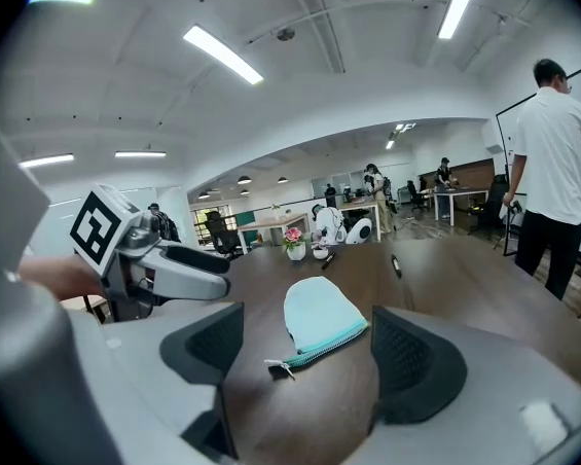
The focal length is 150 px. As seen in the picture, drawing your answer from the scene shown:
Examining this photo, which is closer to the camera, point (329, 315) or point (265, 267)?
point (329, 315)

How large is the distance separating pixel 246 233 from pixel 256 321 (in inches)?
116.39

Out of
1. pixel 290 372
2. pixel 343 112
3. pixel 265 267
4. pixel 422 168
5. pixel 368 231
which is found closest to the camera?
pixel 290 372

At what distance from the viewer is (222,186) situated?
4.787 metres

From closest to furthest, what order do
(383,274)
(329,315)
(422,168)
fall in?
(329,315)
(383,274)
(422,168)

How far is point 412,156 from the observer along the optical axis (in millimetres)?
3794

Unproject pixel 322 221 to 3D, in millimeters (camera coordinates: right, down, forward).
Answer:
(441, -150, 2108)

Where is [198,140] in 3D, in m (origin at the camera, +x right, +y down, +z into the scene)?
(-2.578, -2.513, 3.636)

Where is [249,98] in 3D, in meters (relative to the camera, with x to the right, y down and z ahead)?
(-0.960, -2.908, 2.719)

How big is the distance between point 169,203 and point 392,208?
586.7 centimetres

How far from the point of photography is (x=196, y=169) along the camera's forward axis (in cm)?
408.7

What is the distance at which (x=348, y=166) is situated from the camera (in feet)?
15.024

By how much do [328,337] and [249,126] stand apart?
388.0 cm

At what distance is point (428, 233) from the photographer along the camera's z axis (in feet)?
7.533

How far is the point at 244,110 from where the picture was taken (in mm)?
2893

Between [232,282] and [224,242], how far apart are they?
259.2 cm

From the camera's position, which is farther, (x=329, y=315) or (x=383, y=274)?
(x=383, y=274)

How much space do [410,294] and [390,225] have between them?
3.324 meters

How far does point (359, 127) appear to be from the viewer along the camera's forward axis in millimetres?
2149

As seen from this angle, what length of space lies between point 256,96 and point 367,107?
7.449 feet

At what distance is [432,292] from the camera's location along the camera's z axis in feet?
0.861

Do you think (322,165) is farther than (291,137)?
Yes

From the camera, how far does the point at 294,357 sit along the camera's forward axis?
21.4 centimetres
